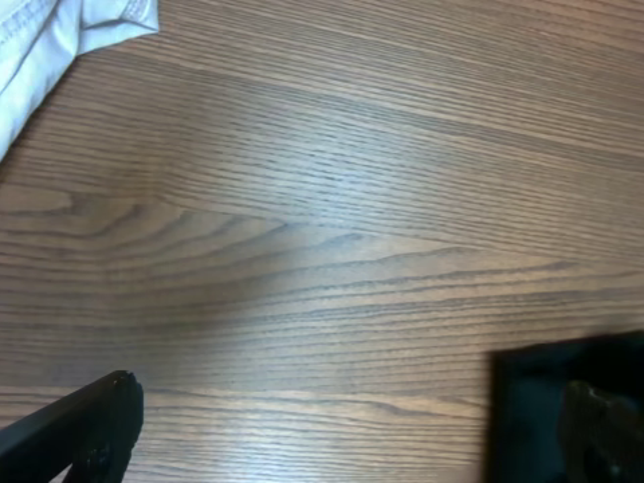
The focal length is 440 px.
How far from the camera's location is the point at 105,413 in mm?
85

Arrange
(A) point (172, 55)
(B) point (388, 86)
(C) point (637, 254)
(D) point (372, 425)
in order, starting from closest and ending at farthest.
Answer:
(A) point (172, 55) < (B) point (388, 86) < (D) point (372, 425) < (C) point (637, 254)

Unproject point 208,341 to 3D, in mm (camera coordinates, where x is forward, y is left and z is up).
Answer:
(301, 76, -68)

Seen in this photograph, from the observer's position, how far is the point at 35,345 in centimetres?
28.2

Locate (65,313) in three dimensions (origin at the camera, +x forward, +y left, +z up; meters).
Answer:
(0.283, 0.160, -0.045)

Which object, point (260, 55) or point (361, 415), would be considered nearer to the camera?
point (260, 55)

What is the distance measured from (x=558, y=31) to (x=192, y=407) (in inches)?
15.31

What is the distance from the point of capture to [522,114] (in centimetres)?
32.7

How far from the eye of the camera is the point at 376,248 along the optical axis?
1.035 ft

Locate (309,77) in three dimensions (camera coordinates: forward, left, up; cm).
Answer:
(29.5, 0.8, 11.1)

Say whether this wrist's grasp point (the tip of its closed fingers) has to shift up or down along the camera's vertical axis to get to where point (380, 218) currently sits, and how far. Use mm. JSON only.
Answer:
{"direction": "up", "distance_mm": 51}

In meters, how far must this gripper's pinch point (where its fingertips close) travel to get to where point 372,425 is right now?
0.260

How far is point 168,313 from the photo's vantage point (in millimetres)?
294

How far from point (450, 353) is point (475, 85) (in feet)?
0.675

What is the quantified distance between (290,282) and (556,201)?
0.728ft

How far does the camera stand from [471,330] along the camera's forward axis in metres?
0.337

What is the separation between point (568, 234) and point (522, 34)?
0.530 feet

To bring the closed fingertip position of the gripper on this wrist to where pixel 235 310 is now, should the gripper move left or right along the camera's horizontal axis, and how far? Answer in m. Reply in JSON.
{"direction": "left", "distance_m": 0.064}

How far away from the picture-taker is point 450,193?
0.322 metres

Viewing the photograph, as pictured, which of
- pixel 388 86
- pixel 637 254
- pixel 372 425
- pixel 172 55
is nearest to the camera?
pixel 172 55

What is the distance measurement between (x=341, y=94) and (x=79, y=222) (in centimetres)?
18.7

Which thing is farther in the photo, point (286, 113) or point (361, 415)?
point (361, 415)

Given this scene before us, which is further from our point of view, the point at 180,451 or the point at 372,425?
the point at 372,425

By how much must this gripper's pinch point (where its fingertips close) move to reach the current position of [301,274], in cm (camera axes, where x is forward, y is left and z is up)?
(21.2, 2.0, 1.1)

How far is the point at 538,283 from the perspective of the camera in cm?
34.4

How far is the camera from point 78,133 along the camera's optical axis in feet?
0.898

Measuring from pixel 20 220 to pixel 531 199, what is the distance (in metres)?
0.354
